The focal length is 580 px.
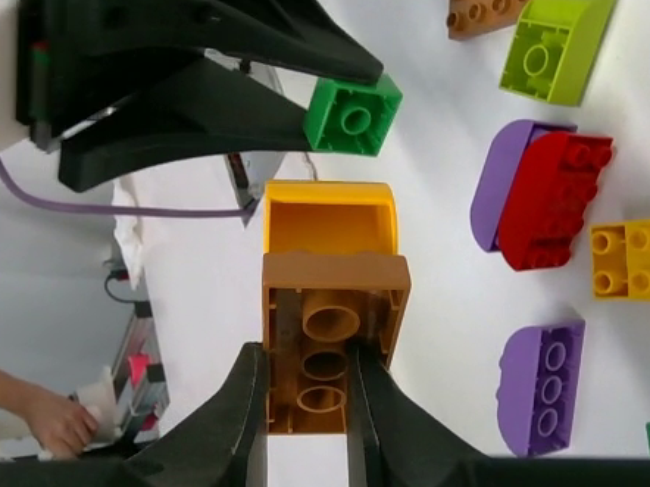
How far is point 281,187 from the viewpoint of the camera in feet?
0.470

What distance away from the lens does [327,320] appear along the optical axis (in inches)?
5.28

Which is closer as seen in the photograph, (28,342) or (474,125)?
(474,125)

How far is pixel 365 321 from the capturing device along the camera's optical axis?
0.134 meters

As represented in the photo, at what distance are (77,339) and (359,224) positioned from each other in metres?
1.668

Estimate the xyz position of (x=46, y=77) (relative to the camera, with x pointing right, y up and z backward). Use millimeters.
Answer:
(-91, 54, -191)

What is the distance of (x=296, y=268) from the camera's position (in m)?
0.123

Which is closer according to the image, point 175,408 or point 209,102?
point 209,102

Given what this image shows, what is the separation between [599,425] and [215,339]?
485 millimetres

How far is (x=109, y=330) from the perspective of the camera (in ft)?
5.434

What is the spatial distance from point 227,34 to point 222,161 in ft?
1.398

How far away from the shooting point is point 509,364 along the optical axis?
0.263 metres

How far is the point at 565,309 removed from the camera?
273mm

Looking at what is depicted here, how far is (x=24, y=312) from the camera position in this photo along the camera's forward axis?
4.804ft

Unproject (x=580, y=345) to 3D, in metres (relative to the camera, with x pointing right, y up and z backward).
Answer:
(0.118, -0.047, -0.264)

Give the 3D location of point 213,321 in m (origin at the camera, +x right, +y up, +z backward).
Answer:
(-0.130, -0.091, -0.674)

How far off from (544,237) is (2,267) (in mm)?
1371

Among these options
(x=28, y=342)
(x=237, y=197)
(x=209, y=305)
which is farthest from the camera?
(x=28, y=342)

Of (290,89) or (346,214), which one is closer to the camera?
(346,214)

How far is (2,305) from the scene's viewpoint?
4.638ft

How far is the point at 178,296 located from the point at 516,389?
60.2cm

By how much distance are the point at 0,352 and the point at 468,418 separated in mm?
1541

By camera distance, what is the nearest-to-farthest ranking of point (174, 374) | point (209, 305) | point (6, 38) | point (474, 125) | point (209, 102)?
point (6, 38) < point (209, 102) < point (474, 125) < point (209, 305) < point (174, 374)
